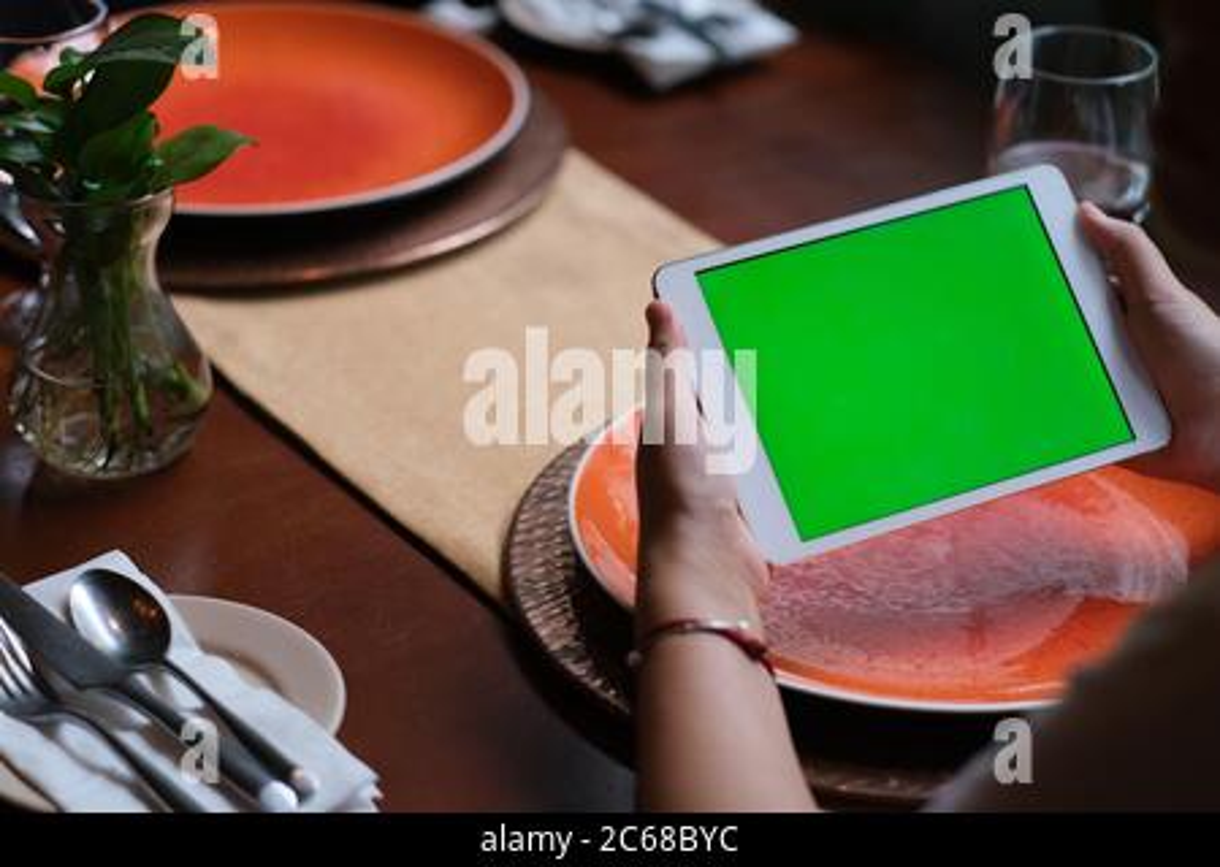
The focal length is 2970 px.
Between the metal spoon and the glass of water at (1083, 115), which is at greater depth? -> The glass of water
